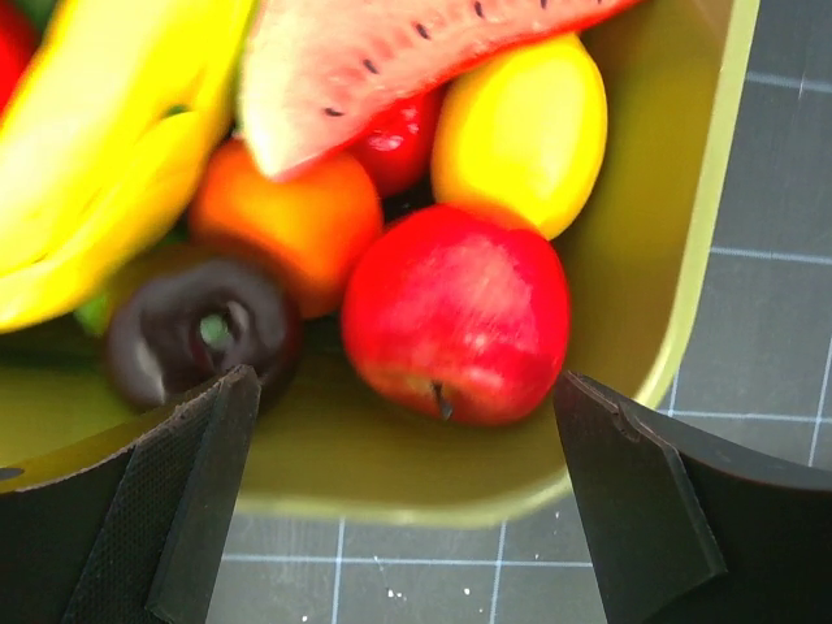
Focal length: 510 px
1. Ignore everything else; how wide is the fruit at pixel (455, 312)? [centimeters]
7.4 centimeters
2. Ignore everything else; how wide is the lemon? [centimeters]
5.9 centimeters
3. Now find how far the fruit at pixel (455, 312) is from the dark plum at pixel (206, 312). [centimeters]
7.3 centimeters
